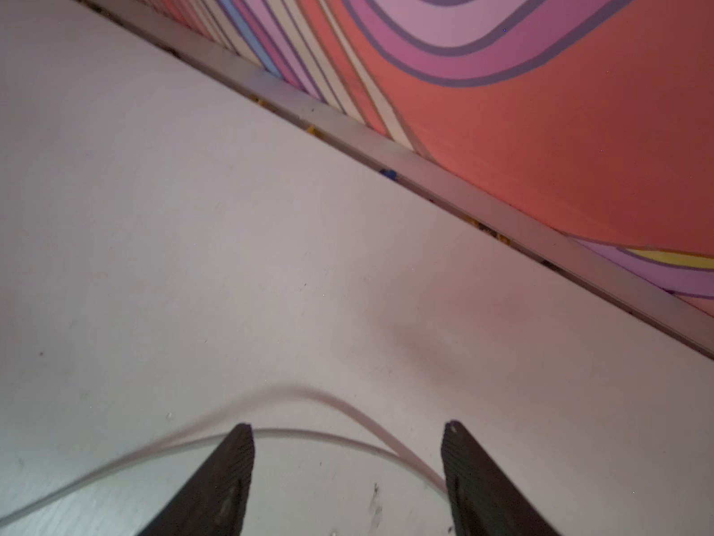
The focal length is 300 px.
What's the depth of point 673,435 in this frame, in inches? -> I'd say 6.5 in.
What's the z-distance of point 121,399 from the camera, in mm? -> Looks like 160 mm.
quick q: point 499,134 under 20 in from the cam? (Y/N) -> Y
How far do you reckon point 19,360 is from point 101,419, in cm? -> It comes to 6.0 cm.
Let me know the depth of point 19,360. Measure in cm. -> About 16.4 cm from the camera.
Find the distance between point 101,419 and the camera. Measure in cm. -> Looks like 15.8 cm.
